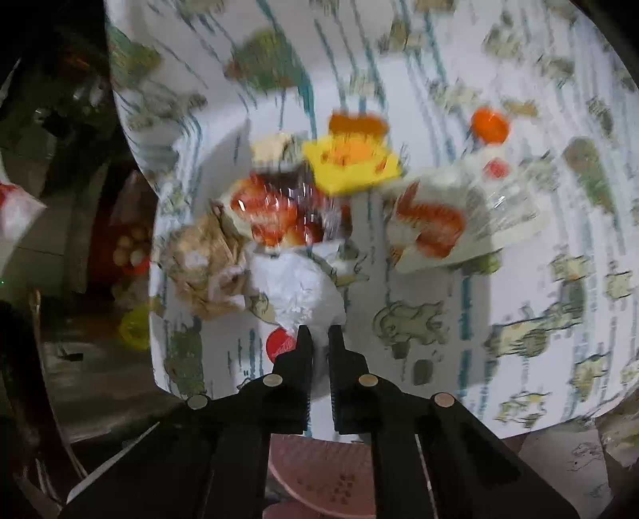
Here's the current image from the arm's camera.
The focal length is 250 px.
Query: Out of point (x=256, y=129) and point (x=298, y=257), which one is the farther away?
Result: point (x=256, y=129)
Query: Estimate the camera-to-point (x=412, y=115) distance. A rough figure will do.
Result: approximately 0.15 meters
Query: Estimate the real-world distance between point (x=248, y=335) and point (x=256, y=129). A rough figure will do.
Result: approximately 0.19 meters
